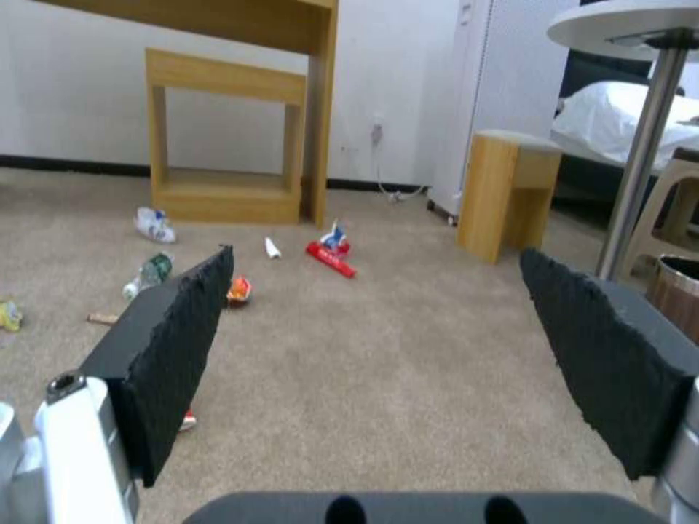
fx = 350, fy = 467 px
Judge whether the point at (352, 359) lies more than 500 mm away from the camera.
yep

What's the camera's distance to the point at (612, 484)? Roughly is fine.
651 mm

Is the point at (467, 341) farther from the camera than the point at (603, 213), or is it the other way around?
the point at (603, 213)

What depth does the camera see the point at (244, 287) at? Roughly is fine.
955 mm

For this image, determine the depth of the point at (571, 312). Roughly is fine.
101 mm

